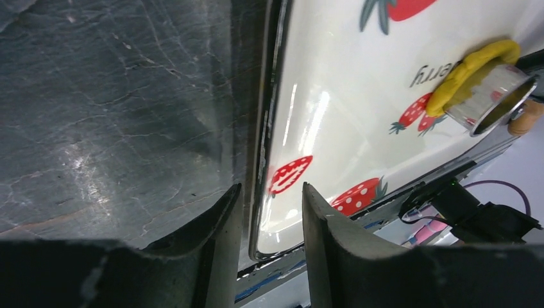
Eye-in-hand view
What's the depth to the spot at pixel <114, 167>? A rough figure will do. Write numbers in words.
eleven centimetres
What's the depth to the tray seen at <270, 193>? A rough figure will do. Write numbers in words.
nineteen centimetres
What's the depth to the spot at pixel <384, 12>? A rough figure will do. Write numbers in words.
thirteen centimetres
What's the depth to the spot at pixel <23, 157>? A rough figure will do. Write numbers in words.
nine centimetres
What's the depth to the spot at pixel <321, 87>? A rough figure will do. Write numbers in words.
fourteen centimetres
